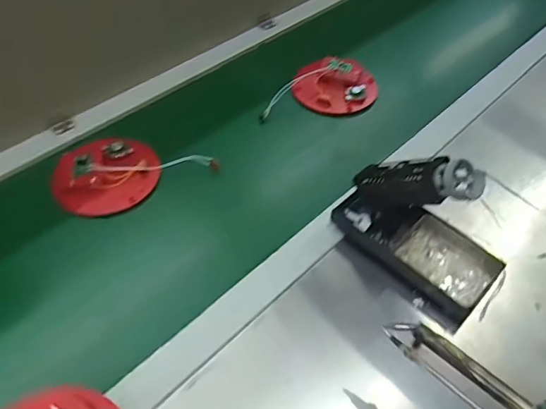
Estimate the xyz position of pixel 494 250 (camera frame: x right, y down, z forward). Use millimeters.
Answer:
(247, 52, 510)

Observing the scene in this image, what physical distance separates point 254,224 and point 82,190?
0.221 m

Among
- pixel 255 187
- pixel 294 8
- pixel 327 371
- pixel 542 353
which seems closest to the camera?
pixel 542 353

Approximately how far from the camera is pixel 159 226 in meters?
0.613

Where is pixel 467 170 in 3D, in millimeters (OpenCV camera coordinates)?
(171, -30, 403)

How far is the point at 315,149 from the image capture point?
0.627 m

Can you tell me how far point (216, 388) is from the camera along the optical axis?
72.3 centimetres

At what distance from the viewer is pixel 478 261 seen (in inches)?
18.69

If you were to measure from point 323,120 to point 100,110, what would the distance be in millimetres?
311

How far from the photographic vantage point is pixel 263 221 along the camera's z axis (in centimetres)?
62.3

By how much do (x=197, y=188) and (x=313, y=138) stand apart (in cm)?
17.3

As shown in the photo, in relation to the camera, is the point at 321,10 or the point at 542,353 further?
the point at 321,10

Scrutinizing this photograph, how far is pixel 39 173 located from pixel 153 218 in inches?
5.92

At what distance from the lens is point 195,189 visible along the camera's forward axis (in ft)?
2.036

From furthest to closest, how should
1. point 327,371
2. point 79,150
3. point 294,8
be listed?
point 294,8 > point 327,371 > point 79,150

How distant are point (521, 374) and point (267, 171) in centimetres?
37.5

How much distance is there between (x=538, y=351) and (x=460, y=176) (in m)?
0.189

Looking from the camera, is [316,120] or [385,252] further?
[316,120]

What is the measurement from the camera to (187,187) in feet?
2.033

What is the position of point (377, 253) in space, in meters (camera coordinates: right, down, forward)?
(0.107, 0.050, 0.471)

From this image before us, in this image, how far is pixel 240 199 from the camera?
24.55 inches

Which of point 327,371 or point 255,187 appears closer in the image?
point 255,187

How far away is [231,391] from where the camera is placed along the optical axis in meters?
0.719
